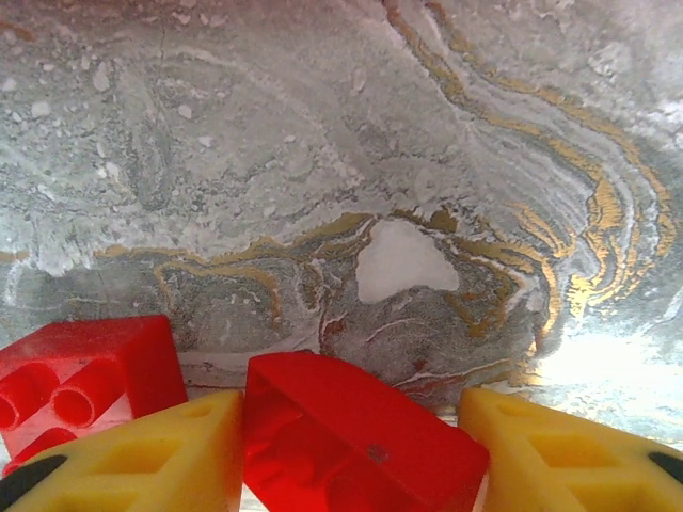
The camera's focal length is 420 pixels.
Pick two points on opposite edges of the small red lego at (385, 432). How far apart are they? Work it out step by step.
True size: about 4.5 cm
Edges: (244, 432), (463, 432)
Apparent size = 463 - 244 = 219 px
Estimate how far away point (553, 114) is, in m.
0.078
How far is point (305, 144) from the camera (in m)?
0.084
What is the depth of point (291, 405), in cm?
8.0
